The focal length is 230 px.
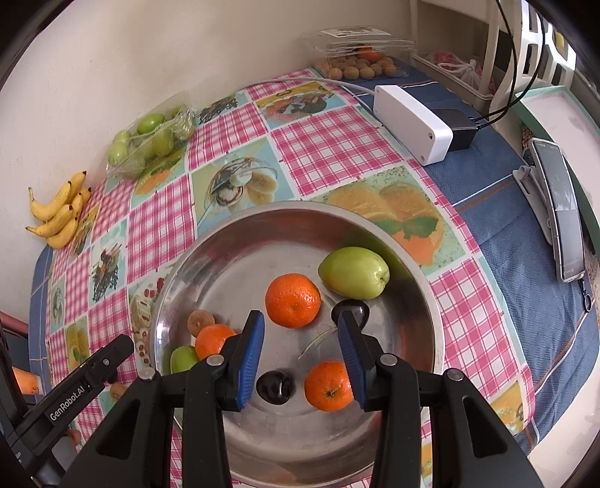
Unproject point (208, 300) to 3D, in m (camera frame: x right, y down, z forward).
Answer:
(-0.084, 0.039, 0.200)

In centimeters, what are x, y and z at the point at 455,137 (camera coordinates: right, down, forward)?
(17.4, -13.4, 18.6)

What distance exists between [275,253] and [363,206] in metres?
0.092

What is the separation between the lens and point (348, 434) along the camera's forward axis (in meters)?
0.136

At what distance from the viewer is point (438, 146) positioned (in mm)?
178

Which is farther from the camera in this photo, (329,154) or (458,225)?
(329,154)

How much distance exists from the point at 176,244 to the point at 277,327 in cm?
15.2

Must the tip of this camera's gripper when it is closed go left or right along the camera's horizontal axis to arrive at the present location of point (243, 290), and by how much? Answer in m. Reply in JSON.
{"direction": "left", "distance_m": 0.050}

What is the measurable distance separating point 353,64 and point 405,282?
38.5cm

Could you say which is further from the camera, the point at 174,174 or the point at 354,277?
the point at 174,174

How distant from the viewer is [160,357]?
6.40 inches

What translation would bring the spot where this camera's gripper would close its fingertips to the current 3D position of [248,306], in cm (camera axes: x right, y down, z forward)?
(-4.5, 0.5, 6.3)

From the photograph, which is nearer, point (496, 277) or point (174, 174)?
point (496, 277)

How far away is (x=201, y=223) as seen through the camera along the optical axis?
0.238 meters

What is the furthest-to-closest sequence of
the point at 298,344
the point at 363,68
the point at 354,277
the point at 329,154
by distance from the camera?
the point at 363,68
the point at 329,154
the point at 298,344
the point at 354,277

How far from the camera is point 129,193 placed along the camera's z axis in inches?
11.95

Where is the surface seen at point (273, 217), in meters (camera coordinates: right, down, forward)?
(-0.021, -0.034, 0.187)

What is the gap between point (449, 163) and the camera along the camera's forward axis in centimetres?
20.2

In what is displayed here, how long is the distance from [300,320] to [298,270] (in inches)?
2.06

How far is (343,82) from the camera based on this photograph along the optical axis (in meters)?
0.293

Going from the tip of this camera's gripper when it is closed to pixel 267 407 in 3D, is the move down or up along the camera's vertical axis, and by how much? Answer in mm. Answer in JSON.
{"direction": "down", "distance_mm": 85}

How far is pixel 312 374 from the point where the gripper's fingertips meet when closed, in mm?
44

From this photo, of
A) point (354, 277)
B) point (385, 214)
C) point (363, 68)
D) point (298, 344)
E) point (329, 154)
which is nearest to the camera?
point (354, 277)

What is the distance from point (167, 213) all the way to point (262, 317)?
0.226 m

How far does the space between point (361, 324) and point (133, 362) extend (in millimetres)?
251

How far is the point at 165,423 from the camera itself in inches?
2.07

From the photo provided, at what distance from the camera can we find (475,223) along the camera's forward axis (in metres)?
0.173
